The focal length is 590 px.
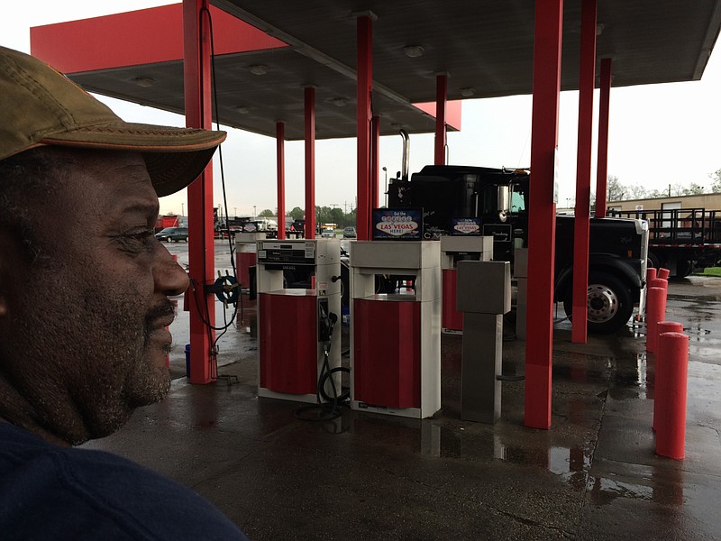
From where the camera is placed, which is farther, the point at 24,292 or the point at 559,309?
the point at 559,309

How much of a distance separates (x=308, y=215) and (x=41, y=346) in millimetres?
16145

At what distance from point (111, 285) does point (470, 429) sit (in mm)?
5063

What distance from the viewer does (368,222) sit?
32.7 feet

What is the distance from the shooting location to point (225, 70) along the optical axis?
43.5ft

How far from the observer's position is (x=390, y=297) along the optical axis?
604 cm

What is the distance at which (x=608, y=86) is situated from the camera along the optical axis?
12.0m

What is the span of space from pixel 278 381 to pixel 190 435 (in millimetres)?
1262

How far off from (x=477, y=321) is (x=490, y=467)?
1.56 m

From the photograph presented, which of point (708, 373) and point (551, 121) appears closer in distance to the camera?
point (551, 121)

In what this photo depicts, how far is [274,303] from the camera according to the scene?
637 cm

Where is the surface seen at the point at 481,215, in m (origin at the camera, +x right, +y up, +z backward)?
(2.36, 1.08, -11.49)

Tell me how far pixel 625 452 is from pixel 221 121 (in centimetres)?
1820

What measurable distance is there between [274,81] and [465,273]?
10397 mm

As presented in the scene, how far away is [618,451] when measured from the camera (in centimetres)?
506

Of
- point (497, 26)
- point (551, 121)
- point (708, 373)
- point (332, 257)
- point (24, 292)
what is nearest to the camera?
point (24, 292)

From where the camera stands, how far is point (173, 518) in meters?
0.59

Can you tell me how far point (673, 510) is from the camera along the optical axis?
13.1 ft

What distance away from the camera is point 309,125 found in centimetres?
1612

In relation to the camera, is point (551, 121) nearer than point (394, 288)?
Yes

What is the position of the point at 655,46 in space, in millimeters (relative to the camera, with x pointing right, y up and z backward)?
(5521, 4189, -11047)

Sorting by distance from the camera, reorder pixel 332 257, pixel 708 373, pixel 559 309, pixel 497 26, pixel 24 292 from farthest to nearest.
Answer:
pixel 559 309
pixel 497 26
pixel 708 373
pixel 332 257
pixel 24 292

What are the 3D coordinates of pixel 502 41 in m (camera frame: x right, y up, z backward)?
(2.59, 4.18, -10.77)
